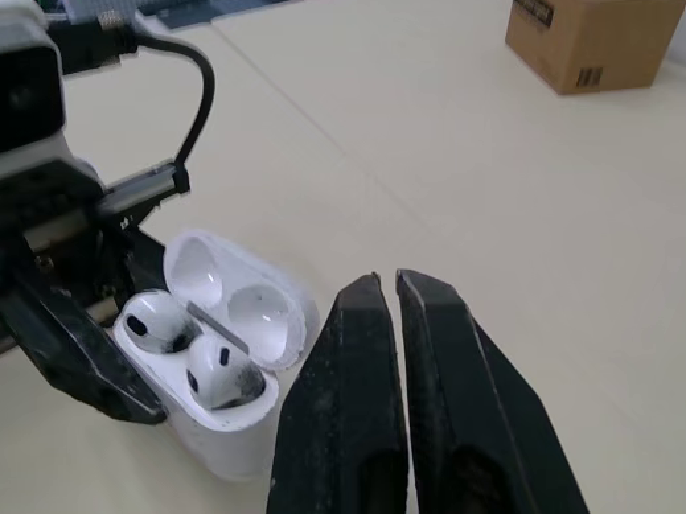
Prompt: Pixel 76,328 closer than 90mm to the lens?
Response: no

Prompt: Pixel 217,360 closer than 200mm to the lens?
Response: yes

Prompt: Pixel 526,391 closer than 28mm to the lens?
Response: no

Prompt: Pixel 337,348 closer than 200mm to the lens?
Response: yes

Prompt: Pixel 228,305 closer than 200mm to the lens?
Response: yes

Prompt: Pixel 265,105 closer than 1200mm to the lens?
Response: yes

